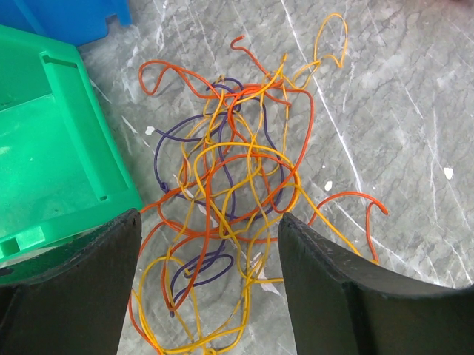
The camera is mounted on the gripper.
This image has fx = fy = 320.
Is the blue plastic bin at pixel (65, 20) hovering to the left of the claw?
(a) Yes
(b) No
Answer: a
Could you work out how the blue plastic bin at pixel (65, 20) must move to reach the green bin at pixel (21, 181), in terms of the camera's left/right, up/down and forward/back?
(a) 1.5 in to the left; 4.1 in up; 0.6 in forward
(b) 1.5 in to the left; 4.1 in down; 0.6 in forward
(c) 1.5 in to the right; 4.1 in up; 0.6 in forward
(d) 1.5 in to the right; 4.1 in down; 0.6 in forward
Answer: b
